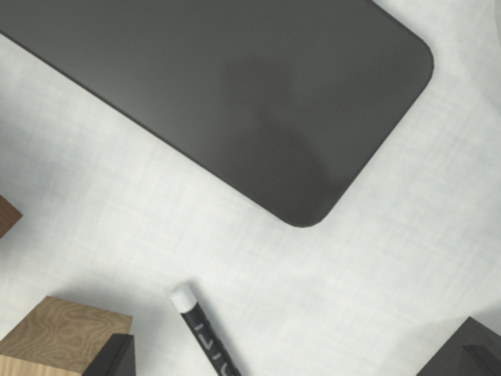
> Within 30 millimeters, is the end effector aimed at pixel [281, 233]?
Yes.
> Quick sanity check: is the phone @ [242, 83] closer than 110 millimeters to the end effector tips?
Yes.
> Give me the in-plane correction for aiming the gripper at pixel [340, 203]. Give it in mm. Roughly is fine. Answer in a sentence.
Adjust 21 millimeters right and 30 millimeters up.
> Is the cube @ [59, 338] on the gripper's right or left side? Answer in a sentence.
Pretty sure it's left.
